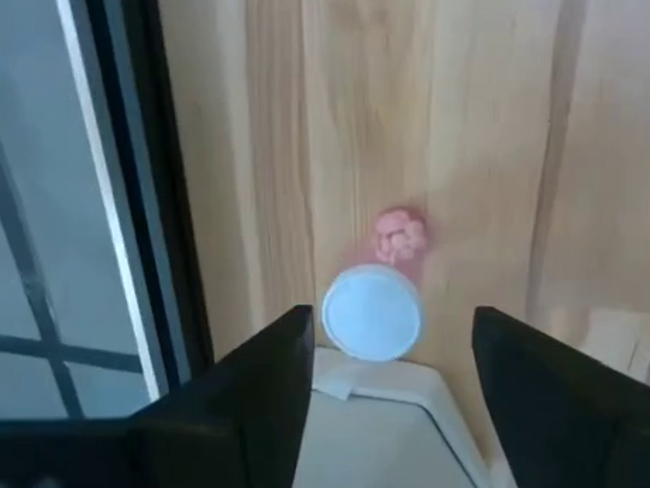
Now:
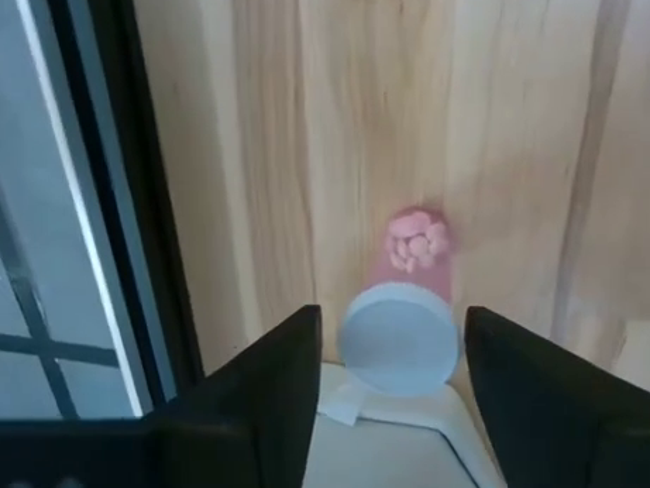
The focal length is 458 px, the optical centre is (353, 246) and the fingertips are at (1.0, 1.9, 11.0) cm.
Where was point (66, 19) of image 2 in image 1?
[108, 43]
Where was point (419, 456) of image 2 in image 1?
[405, 431]
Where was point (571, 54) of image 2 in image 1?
[533, 76]
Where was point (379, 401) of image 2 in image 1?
[368, 377]
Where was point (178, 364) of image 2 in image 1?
[192, 351]
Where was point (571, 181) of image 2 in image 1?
[538, 186]
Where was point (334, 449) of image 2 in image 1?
[329, 420]
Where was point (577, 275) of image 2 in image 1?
[545, 270]
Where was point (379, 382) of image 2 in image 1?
[366, 359]
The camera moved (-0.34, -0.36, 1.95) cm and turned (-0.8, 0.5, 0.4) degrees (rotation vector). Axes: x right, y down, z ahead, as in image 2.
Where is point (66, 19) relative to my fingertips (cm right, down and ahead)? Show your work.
Same point in image 1: (108, 43)
Lens distortion: small
With the camera's turn undone = (108, 43) rotated by (0.8, -0.5, -0.4) degrees = (100, 36)
Disparity in x = 100 − 66 = 34 px
Pixels from centre = 100 − 353 = -253 px
Depth = (focal length × move right − pixels from centre × move ahead) ÷ disparity = (458 × (-0.34) − (-253) × 1.95) ÷ 34 = (-155.72 − (-493.35)) ÷ 34 = 337.63 ÷ 34 = 9.9 cm
Right of the camera = (x − centre x) × depth ÷ focal length = (66 − 353) × 9.9 ÷ 458 = -6.2 cm
Down from the camera = (y − centre y) × depth ÷ focal length = (19 − 246) × 9.9 ÷ 458 = -4.9 cm
Offset = (right, down, depth) − fingertips = (-6.2, -4.9, 9.9) − (1.0, 1.9, 11.0) = (-7.2, -6.8, -1.1) cm
Would closing now pinch that exact spot? no
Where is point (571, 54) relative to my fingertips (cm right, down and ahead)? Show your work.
Same point in image 1: (533, 76)
Lens distortion: small
With the camera's turn undone = (533, 76) rotated by (0.8, -0.5, -0.4) degrees = (528, 68)
Disparity in x = 528 − 571 = -43 px
Pixels from centre = 528 − 353 = 175 px
Depth = (focal length × move right − pixels from centre × move ahead) ÷ disparity = (458 × (-0.34) − 175 × 1.95) ÷ (-43) = (-155.72 − 341.25) ÷ (-43) = -496.97 ÷ (-43) = 11.6 cm
Right of the camera = (x − centre x) × depth ÷ focal length = (571 − 353) × 11.6 ÷ 458 = 5.5 cm
Down from the camera = (y − centre y) × depth ÷ focal length = (54 − 246) × 11.6 ÷ 458 = -4.9 cm
Offset = (right, down, depth) − fingertips = (5.5, -4.9, 11.6) − (1.0, 1.9, 11.0) = (4.5, -6.8, 0.6) cm
Would closing now pinch that exact spot? no
